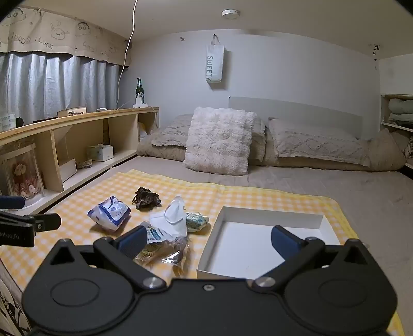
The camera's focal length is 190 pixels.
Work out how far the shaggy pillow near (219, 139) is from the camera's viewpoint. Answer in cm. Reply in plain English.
The camera depth at the shaggy pillow near (219, 139) is 96.8 cm.
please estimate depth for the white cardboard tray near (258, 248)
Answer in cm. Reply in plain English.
The distance between the camera and the white cardboard tray near (258, 248) comes out to 45.0 cm.
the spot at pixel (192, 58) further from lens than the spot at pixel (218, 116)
yes
